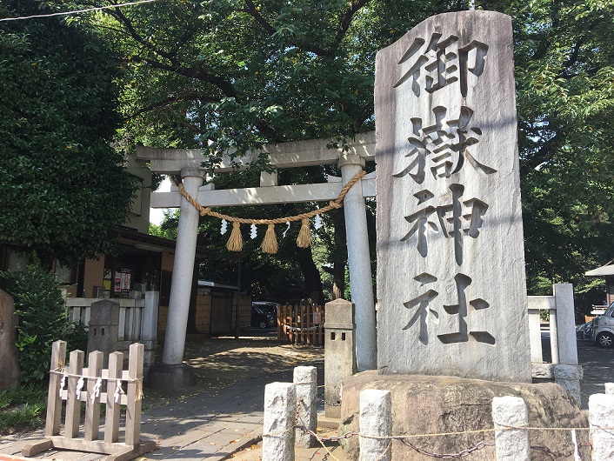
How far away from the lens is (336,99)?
8.91m

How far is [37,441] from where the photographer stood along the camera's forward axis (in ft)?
16.9

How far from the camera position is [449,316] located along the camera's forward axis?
4988mm

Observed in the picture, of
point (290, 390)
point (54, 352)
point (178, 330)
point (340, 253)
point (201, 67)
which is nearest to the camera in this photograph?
point (290, 390)

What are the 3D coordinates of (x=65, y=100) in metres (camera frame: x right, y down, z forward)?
(-4.44, -2.39, 8.70)

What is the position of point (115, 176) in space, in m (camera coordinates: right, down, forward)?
(-3.88, -1.10, 9.55)

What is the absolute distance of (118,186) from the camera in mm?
9516

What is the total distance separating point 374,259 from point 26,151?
11688 mm

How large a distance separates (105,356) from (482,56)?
23.0 feet

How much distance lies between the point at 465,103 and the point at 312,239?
1454 cm

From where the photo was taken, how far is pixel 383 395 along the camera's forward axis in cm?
348

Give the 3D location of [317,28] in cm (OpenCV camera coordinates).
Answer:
(22, -404, 943)

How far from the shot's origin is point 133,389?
5020 millimetres

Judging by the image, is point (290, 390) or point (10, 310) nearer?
point (290, 390)

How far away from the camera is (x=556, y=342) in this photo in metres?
6.86

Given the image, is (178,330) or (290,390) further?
(178,330)

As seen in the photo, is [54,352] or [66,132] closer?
[54,352]

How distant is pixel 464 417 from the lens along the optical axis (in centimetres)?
412

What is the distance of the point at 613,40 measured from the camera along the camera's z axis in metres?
9.93

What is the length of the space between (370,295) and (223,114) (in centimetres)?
452

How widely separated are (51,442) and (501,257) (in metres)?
5.31

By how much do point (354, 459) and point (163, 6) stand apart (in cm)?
973

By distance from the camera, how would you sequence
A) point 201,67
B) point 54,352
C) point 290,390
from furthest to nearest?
1. point 201,67
2. point 54,352
3. point 290,390
